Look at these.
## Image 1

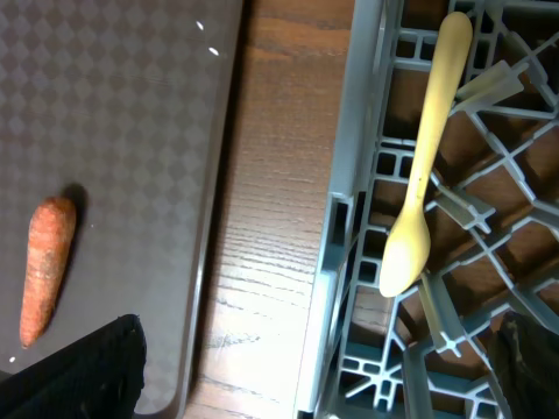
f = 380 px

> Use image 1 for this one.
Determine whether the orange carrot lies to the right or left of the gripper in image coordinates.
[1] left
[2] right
[1]
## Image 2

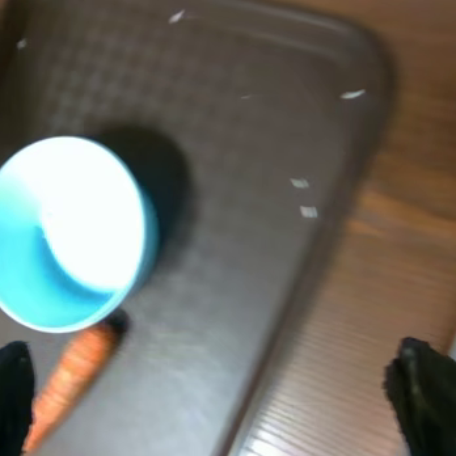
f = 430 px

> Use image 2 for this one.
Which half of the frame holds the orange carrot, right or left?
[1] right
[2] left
[2]
